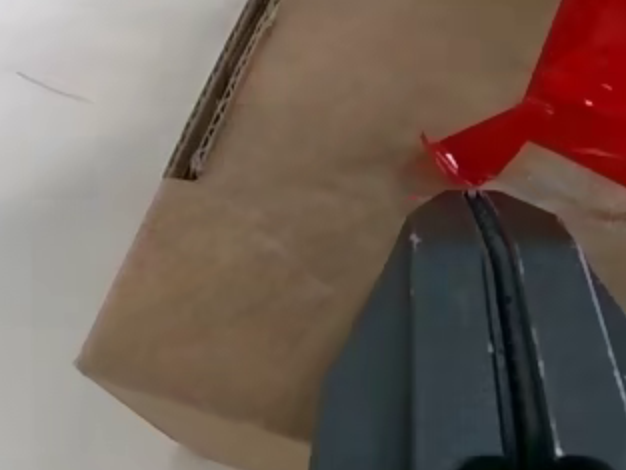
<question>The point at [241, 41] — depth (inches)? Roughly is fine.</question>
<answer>5 inches.</answer>
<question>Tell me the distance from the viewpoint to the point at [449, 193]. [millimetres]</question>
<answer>98 millimetres.</answer>
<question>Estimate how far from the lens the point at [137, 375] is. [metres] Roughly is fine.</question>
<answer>0.10 metres.</answer>
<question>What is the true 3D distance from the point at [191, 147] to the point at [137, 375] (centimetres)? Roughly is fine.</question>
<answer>3 centimetres.</answer>
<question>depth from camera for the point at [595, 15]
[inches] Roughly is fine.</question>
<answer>5 inches.</answer>
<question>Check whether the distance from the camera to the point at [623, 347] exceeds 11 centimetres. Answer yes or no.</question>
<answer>No.</answer>
